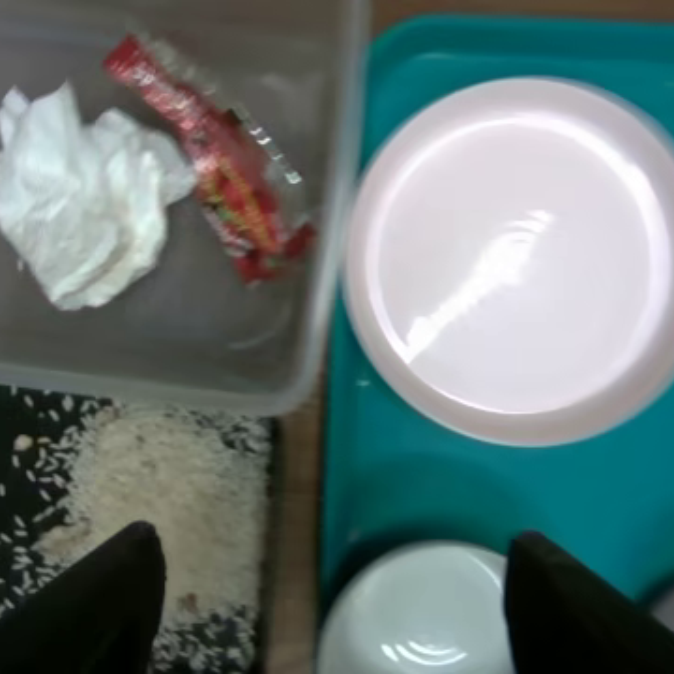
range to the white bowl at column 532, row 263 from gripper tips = 26 cm
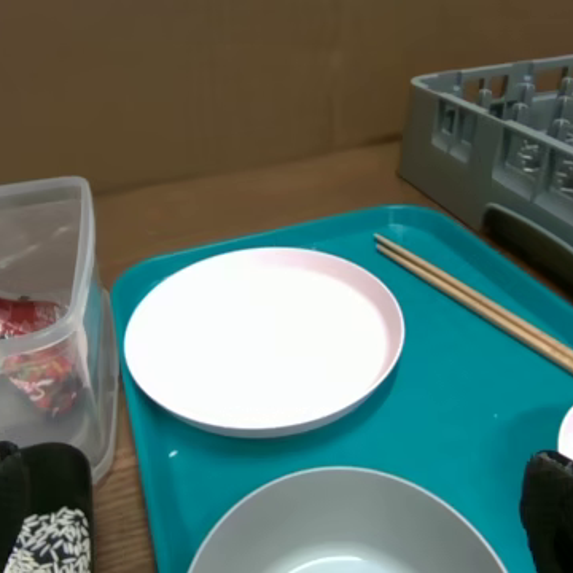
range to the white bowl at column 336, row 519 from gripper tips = 15 cm
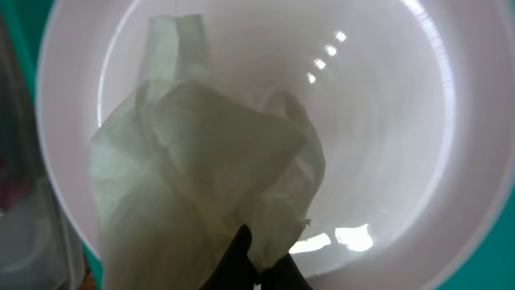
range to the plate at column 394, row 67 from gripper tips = 9 cm
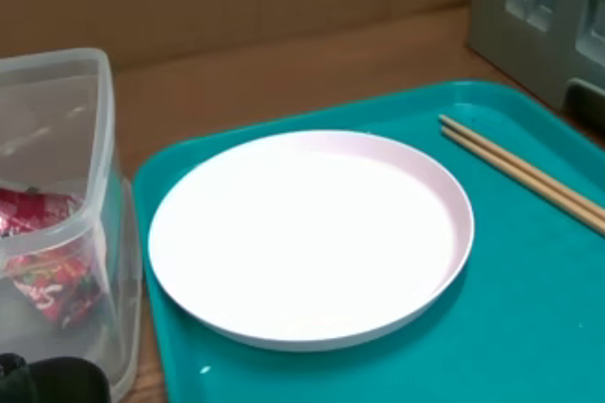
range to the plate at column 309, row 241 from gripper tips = 26 cm
